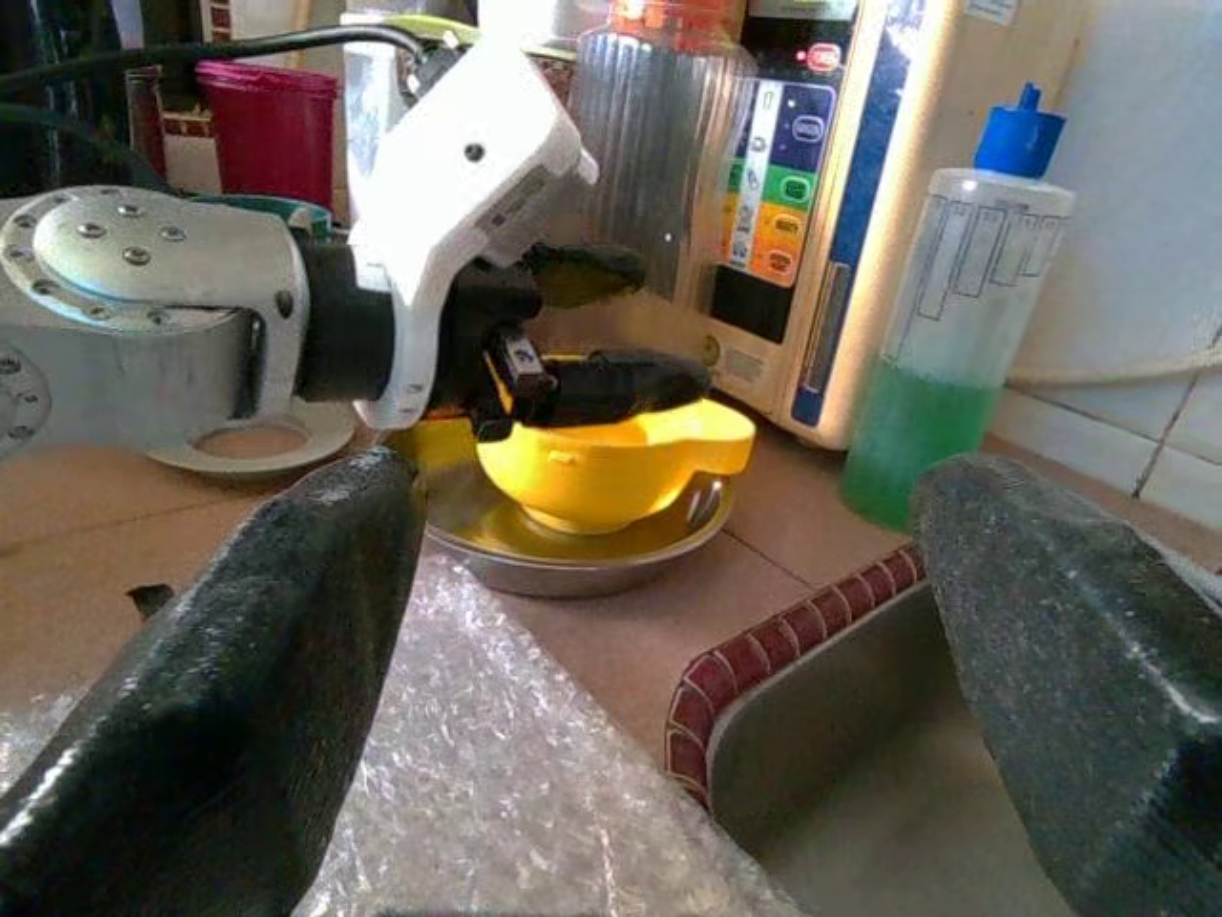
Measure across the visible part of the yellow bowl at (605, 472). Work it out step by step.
True size ≈ 11.1 cm
Opposite edges: (495, 486), (750, 454)
Size in the image = √((750 - 495)² + (486 - 454)²) = 257 px
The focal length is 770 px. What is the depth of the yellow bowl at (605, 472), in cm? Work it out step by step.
Depth = focal length · true size / size in the image = 770 · 11.1 / 257 = 33.3 cm
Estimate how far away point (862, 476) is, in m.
0.39
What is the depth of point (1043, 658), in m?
0.07
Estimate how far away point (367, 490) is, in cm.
8.5
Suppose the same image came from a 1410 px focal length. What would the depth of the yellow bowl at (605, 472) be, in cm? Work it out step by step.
Depth = focal length · true size / size in the image = 1410 · 11.1 / 257 = 60.9 cm
